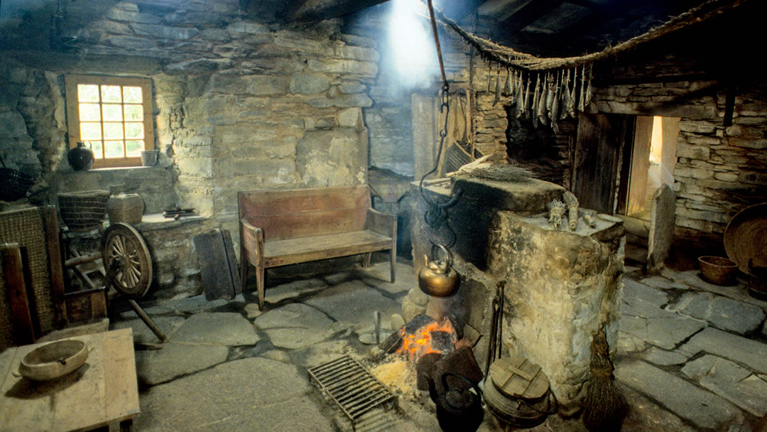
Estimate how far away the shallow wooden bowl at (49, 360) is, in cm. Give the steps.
Edge pixels: (18, 369), (89, 350)
Actual size ≈ 33.4 cm
Size in pixels = √((89 − 18)² + (369 − 350)²) = 73 px
Focal length ≈ 450 px
Depth = focal length × actual size ÷ size in pixels = 450 × 33.4 ÷ 73 = 205.9 cm
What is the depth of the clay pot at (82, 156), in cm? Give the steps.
Edge pixels: (80, 142), (80, 171)
Actual size ≈ 31.1 cm
Size in pixels = 171 − 142 = 29 px
Depth = focal length × actual size ÷ size in pixels = 450 × 31.1 ÷ 29 = 482.6 cm
